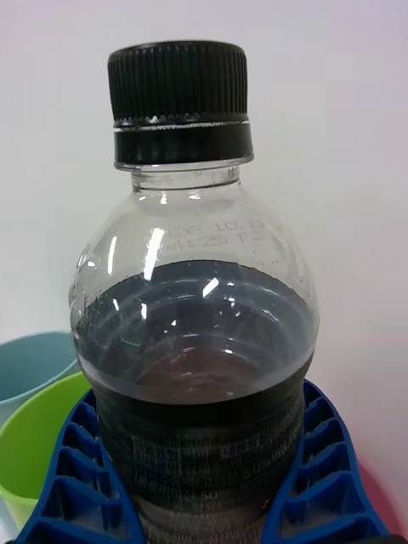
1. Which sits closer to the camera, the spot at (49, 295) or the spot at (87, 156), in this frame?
spot at (87, 156)
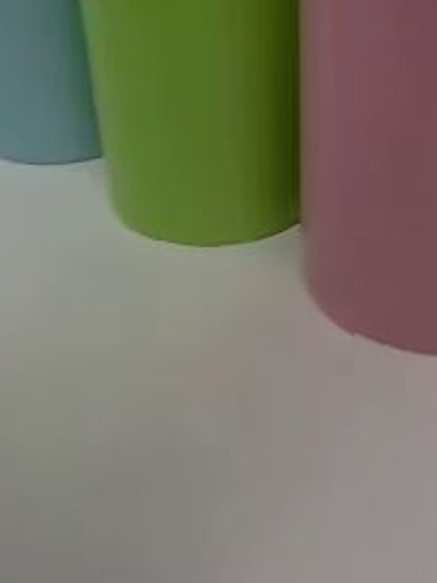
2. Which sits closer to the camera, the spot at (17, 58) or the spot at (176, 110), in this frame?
spot at (176, 110)
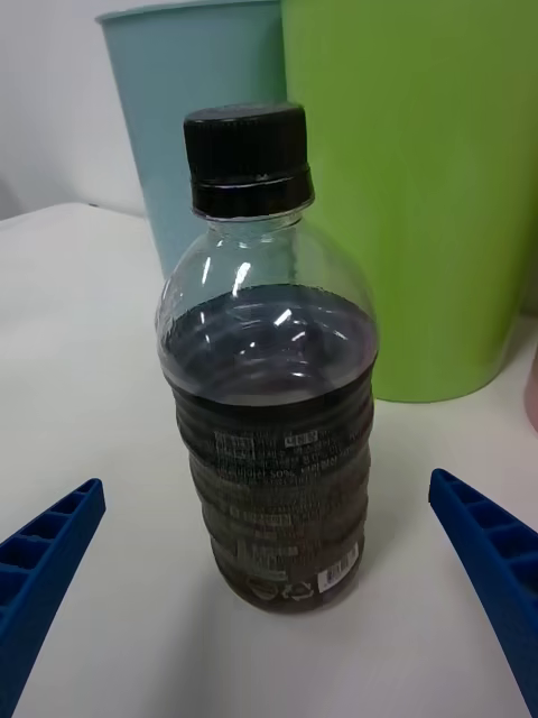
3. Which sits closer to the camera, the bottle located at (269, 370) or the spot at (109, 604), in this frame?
bottle located at (269, 370)
